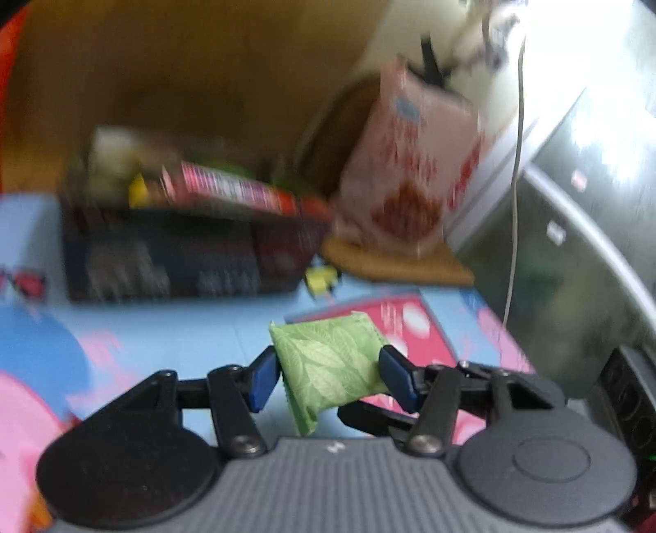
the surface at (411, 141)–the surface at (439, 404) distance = 342 millimeters
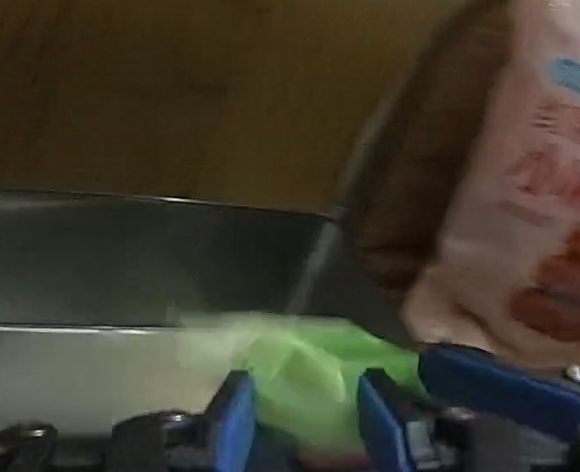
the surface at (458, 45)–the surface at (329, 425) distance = 263 millimeters
